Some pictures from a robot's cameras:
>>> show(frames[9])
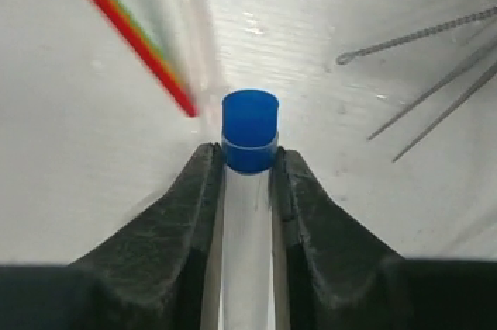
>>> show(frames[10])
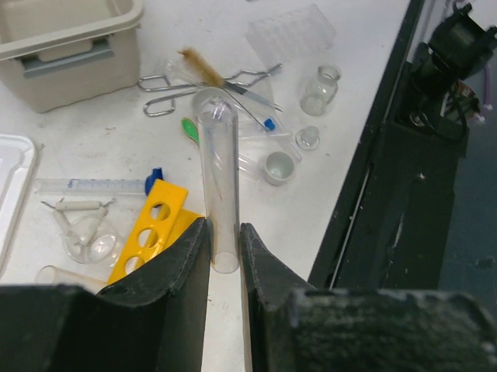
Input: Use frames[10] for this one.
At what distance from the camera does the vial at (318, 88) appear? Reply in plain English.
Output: 19.7 in from the camera.
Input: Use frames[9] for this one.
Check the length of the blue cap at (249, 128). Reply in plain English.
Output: I make the blue cap at (249, 128) about 0.7 in.
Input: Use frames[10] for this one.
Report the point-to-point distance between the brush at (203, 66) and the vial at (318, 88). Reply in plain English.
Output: Somewhere around 7.3 in.
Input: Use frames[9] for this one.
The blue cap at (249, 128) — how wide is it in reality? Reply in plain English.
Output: I'd put it at 0.5 in.
